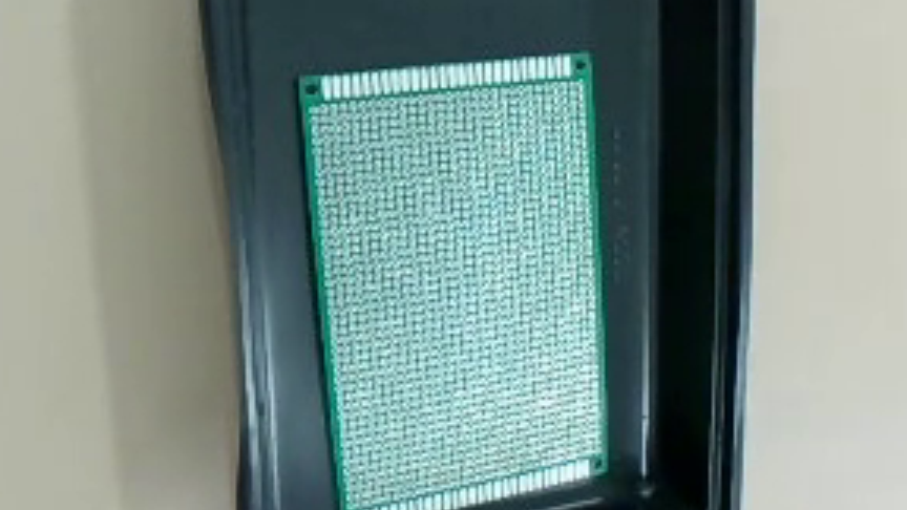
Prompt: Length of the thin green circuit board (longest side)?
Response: My estimate is 11.8cm.

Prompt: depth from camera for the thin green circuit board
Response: Its depth is about 28.8cm.

